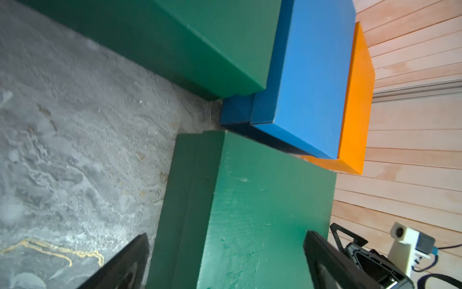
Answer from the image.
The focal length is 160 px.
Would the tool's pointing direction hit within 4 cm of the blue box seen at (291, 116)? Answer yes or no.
no
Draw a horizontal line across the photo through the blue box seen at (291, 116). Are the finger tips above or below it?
below
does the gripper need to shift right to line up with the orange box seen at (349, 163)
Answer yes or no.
yes
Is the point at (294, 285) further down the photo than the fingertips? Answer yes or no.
yes
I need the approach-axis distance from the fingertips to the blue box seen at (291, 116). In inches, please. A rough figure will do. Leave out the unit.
6
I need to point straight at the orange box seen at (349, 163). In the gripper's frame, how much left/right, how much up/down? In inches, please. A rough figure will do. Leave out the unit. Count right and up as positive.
12, -5
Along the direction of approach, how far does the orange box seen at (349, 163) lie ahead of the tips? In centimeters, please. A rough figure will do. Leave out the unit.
29
